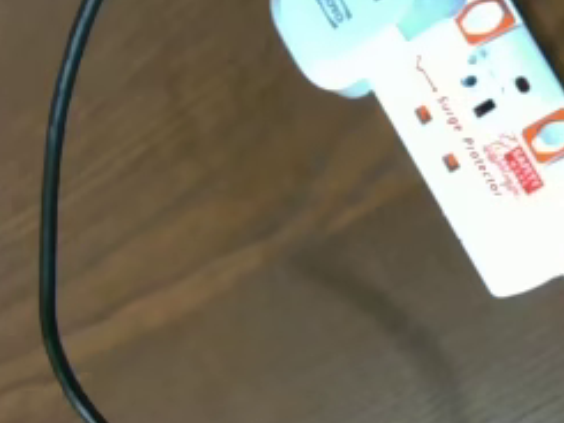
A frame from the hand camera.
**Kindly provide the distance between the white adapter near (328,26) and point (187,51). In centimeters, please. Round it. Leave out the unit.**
11

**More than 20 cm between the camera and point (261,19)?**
yes

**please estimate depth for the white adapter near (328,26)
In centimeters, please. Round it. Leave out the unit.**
28

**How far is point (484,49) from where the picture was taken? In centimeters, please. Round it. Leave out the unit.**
29

